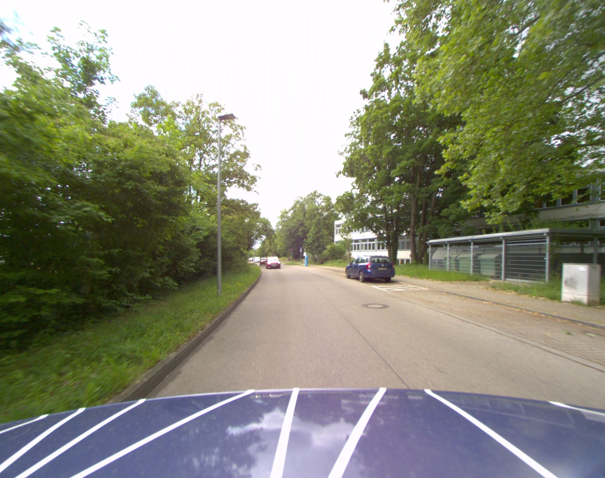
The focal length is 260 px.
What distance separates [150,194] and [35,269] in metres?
2.33

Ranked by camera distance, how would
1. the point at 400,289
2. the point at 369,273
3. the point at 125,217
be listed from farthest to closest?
the point at 369,273 > the point at 400,289 > the point at 125,217

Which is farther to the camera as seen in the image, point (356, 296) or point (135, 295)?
point (356, 296)

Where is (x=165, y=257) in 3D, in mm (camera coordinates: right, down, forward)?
(-5204, 695, 9557)

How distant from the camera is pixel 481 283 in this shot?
13272mm

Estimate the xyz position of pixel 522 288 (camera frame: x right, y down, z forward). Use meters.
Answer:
(8.61, 1.97, 10.13)

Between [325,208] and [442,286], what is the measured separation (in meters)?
56.8

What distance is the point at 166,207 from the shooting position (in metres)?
6.84

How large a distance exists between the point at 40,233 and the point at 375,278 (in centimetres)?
1269

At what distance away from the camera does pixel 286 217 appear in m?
78.5

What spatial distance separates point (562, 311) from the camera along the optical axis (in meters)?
6.90

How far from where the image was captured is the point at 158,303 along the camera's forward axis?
807cm

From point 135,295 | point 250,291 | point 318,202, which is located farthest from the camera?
point 318,202

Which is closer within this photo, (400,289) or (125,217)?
(125,217)

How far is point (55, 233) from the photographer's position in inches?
134

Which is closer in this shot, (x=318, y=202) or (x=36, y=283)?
(x=36, y=283)

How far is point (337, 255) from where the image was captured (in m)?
44.4

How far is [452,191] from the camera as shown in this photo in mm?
22818

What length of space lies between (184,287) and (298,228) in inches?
2347

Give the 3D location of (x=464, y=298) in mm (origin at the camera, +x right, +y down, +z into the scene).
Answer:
(5842, 2167, 9237)

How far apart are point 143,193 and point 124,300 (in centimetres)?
369

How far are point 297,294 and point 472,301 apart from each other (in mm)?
6387

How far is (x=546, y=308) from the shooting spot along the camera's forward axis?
7307 mm
